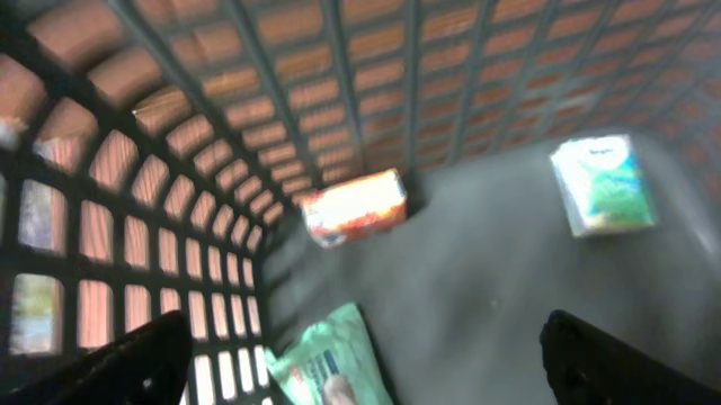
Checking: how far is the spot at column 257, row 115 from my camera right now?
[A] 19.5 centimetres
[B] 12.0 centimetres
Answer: [A]
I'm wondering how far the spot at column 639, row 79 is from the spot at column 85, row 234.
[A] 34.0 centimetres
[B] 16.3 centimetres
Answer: [A]
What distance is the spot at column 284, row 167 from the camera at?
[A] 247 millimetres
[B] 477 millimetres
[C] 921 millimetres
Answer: [A]
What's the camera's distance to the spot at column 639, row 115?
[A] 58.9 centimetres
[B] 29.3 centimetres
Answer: [B]
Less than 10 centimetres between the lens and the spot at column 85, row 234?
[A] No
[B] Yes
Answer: [A]
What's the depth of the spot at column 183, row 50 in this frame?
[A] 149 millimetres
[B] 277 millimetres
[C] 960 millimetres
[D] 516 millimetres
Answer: [A]
